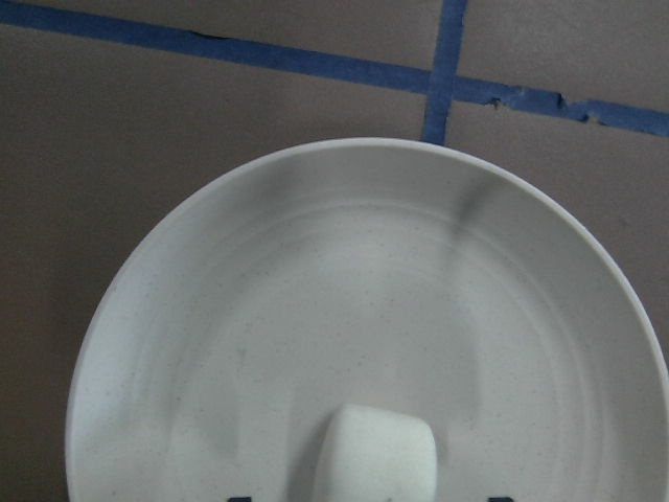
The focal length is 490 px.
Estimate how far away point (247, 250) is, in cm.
17.9
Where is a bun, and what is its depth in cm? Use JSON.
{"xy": [376, 453], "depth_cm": 15.1}
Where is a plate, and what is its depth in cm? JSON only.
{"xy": [315, 263], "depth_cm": 18.3}
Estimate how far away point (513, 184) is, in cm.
16.4
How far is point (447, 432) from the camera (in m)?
0.179
